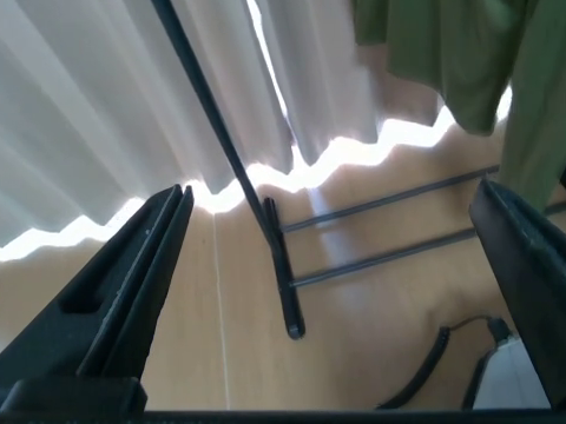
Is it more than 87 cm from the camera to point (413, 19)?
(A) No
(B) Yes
(A)
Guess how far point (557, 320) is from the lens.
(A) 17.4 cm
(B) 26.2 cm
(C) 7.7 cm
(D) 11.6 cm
(D)
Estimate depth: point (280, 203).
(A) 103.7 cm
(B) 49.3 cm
(A)
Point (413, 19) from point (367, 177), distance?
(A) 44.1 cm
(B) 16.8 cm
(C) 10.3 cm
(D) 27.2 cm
(A)
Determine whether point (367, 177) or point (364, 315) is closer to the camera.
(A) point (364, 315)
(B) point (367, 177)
(A)
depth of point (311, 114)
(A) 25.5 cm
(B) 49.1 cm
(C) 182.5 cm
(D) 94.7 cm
(D)
